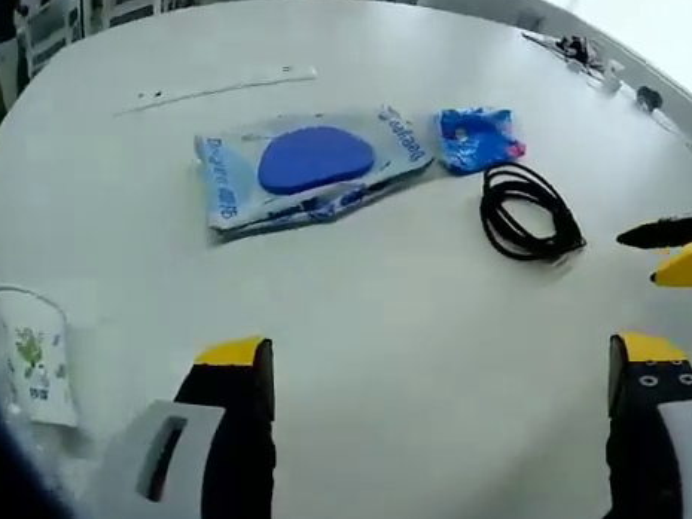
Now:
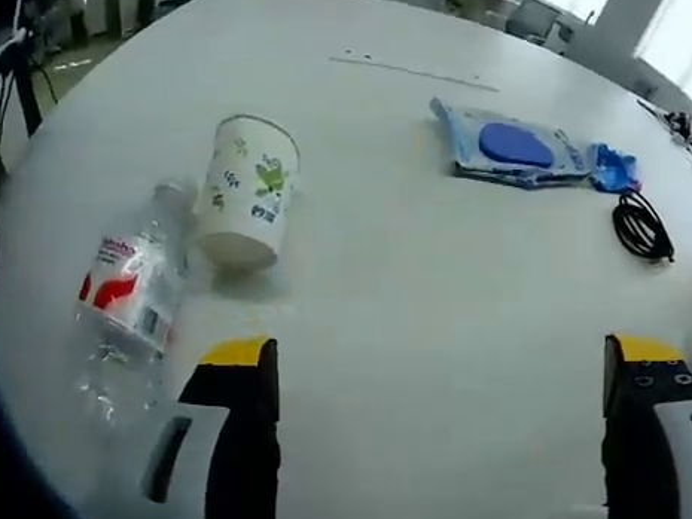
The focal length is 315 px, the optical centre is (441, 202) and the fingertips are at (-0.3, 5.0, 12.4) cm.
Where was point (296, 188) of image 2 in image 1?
[66, 326]
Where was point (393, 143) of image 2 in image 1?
[157, 216]
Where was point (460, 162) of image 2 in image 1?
[220, 224]
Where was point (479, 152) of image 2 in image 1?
[259, 190]
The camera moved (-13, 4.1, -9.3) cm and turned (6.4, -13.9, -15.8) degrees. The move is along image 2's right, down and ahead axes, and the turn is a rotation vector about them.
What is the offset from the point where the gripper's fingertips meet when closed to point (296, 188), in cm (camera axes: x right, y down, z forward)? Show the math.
In image 1: (66, 326)
Lens distortion: too large to triangulate
Estimated depth ≈ 23.9 cm
Right of the camera ≈ -11.9 cm
Down from the camera ≈ -1.2 cm
Offset = (right, down, depth) - fingertips = (-11.9, -1.2, 23.9) - (-0.3, 5.0, 12.4) = (-11.6, -6.2, 11.5) cm
Is that point where the fingertips would close? no
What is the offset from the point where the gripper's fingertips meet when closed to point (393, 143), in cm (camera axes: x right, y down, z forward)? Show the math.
In image 1: (157, 216)
Lens distortion: too large to triangulate
Estimated depth ≈ 32.2 cm
Right of the camera ≈ -5.0 cm
Down from the camera ≈ -6.2 cm
Offset = (right, down, depth) - fingertips = (-5.0, -6.2, 32.2) - (-0.3, 5.0, 12.4) = (-4.7, -11.2, 19.8) cm
Is that point where the fingertips would close? no
